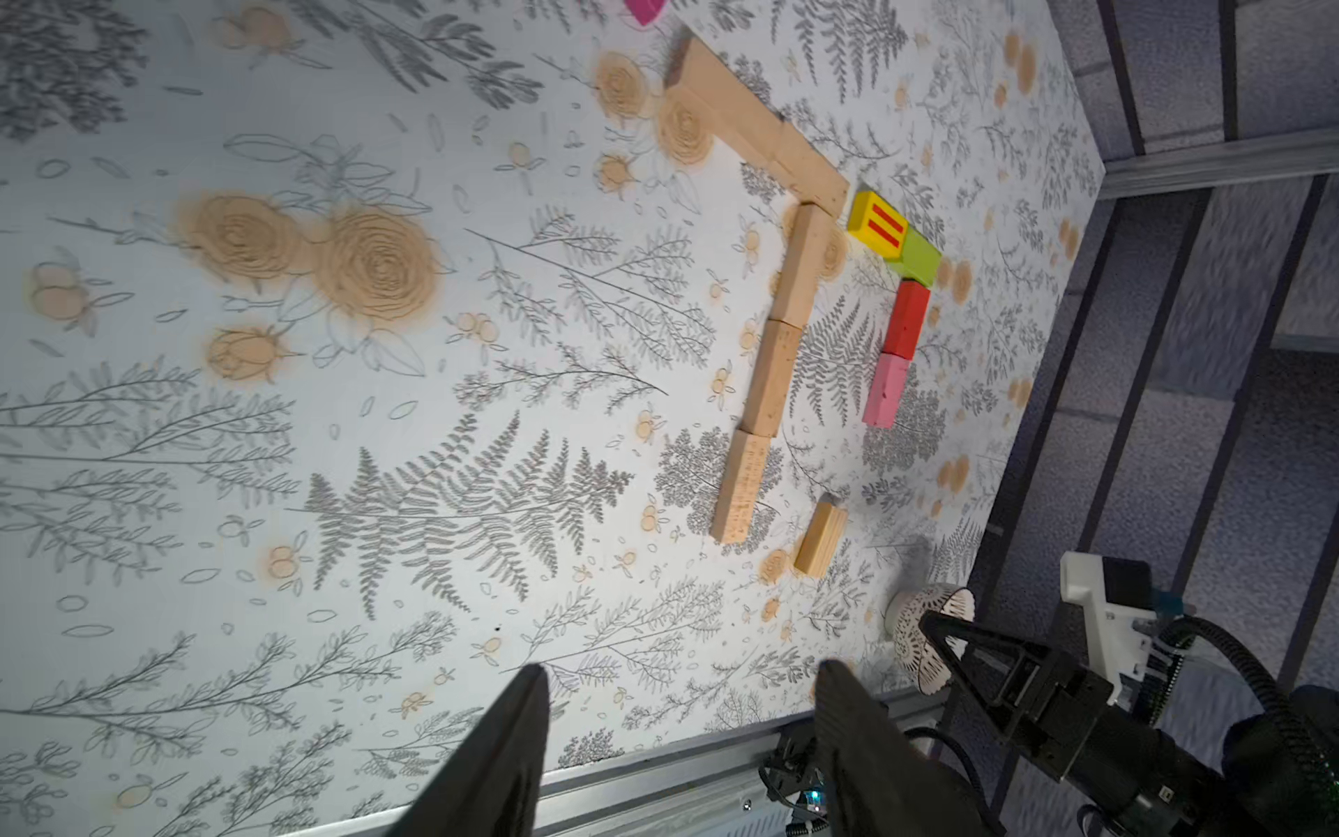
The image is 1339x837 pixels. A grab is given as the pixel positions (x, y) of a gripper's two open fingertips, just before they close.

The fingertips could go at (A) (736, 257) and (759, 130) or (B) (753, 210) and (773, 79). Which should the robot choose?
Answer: B

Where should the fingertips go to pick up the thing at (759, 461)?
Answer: [[772, 213], [813, 124]]

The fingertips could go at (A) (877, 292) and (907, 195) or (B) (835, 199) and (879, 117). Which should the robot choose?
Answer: A

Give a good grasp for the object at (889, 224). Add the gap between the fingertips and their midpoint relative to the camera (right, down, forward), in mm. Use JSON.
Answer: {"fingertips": [[882, 289], [920, 218]], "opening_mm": 71, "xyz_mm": [192, -129, 399]}

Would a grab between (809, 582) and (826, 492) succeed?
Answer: Yes

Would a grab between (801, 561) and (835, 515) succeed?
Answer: No

